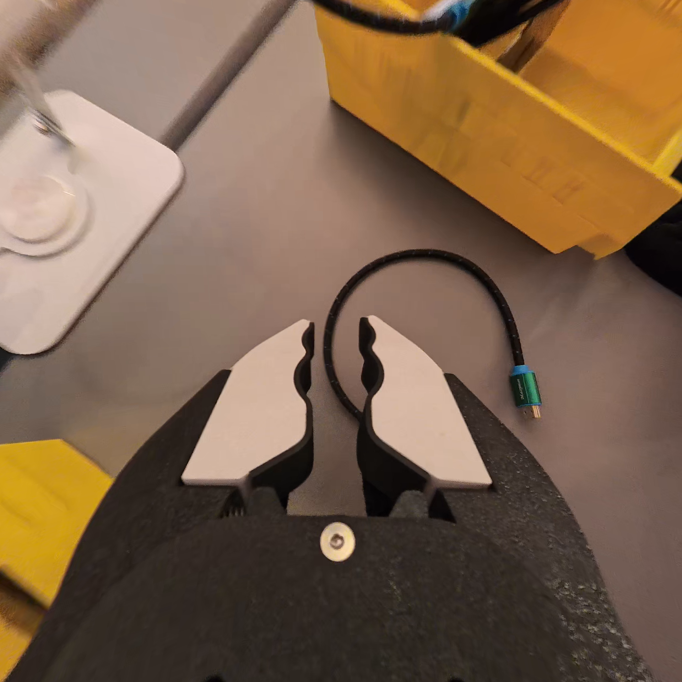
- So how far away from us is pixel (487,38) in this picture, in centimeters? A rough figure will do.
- About 20 centimeters from the camera.
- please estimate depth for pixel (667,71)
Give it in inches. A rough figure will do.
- Maybe 10 inches.
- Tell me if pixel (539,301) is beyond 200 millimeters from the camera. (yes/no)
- yes
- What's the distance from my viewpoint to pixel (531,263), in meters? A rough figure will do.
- Estimated at 0.26 meters.
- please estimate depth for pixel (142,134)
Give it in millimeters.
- It's about 274 millimeters away.
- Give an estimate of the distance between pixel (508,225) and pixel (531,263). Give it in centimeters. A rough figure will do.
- About 4 centimeters, straight-line.
